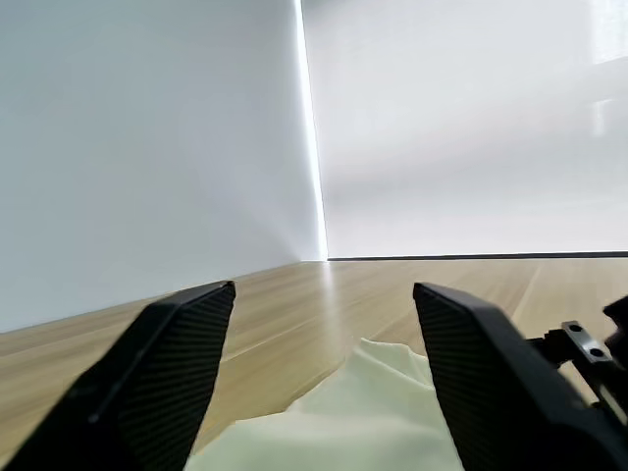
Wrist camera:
depth of point 405,371: 25.8 centimetres
d(point 405,371, point 362,397): 4.8 centimetres
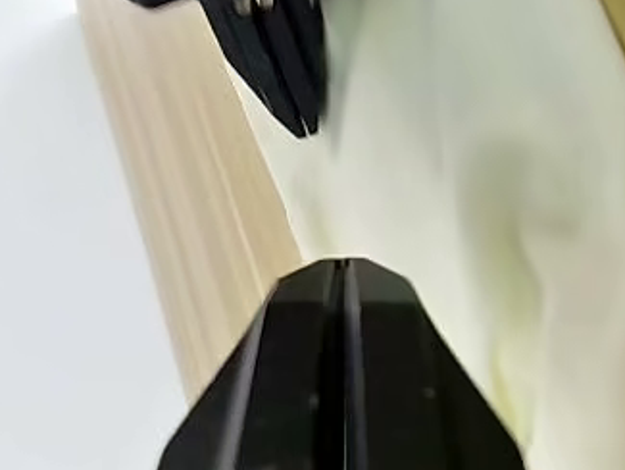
depth of point 374,47: 20.3 centimetres
d(point 374,47, point 466,403): 16.3 centimetres
